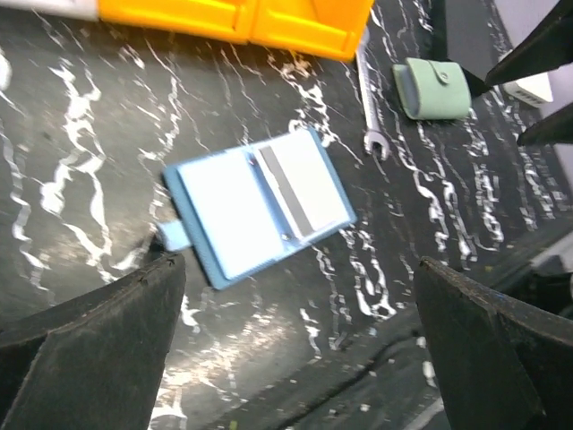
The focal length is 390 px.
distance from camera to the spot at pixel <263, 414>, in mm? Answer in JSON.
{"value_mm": 300}
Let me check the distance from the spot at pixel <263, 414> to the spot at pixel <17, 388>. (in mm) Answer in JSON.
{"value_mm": 269}
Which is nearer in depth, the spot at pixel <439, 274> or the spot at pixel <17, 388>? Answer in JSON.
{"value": "spot at pixel <17, 388>"}
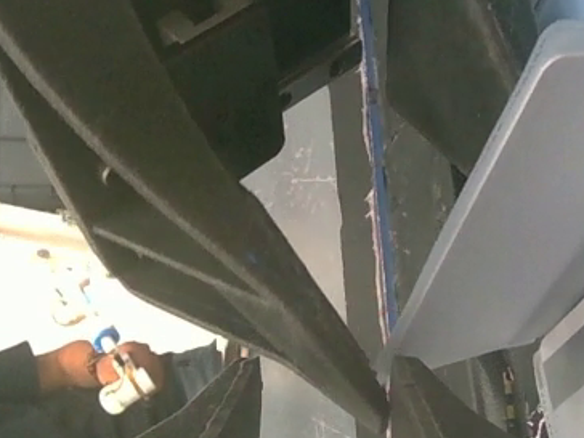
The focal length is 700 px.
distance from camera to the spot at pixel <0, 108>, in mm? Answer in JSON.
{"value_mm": 2293}
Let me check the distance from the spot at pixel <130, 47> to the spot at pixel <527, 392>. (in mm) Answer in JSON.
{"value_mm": 153}
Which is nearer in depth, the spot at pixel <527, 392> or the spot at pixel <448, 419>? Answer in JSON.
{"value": "spot at pixel <448, 419>"}
